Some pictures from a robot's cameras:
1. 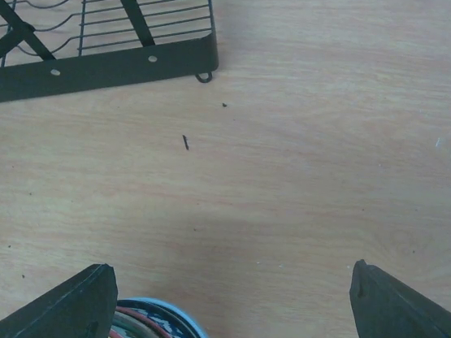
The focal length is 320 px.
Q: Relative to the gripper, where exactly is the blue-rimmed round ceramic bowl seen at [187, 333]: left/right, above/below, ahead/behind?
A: 1.1 in left, then 4.0 in down, then 2.3 in forward
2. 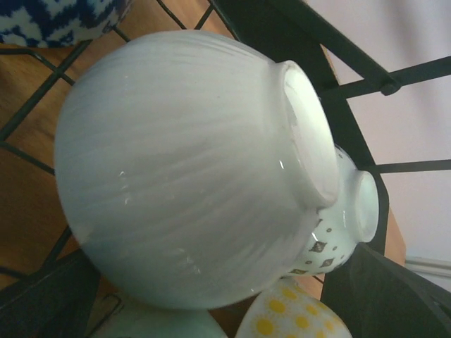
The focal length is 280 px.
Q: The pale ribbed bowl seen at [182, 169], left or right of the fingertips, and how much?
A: 0.4 in left
